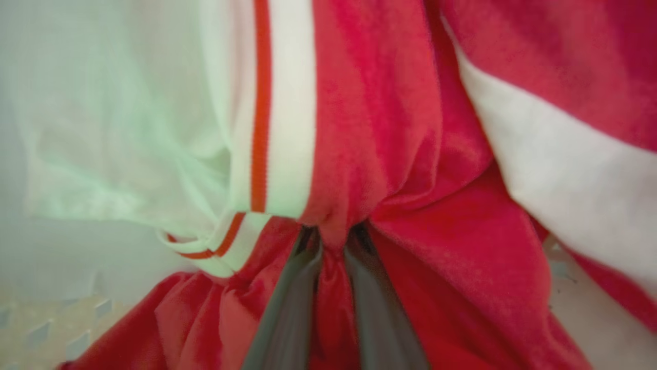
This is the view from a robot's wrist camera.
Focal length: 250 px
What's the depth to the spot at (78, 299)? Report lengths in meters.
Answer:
about 0.097 meters
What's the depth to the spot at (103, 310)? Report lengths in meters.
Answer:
about 0.100 meters
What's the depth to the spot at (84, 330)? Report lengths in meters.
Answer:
about 0.092 meters
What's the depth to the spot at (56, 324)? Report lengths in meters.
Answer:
about 0.087 meters
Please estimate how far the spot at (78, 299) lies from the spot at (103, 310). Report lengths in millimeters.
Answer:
about 11 millimeters
